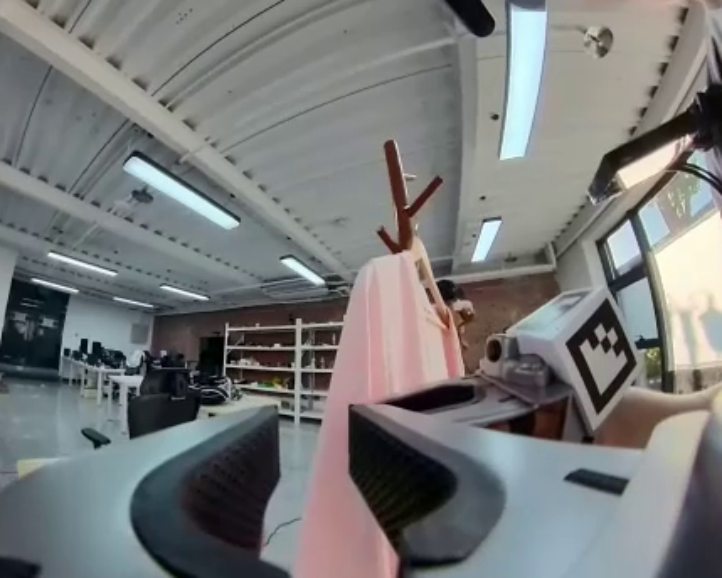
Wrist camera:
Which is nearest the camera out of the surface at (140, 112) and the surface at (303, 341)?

the surface at (140, 112)

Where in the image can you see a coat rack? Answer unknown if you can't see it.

(403, 206)

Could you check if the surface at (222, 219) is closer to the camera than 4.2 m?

yes

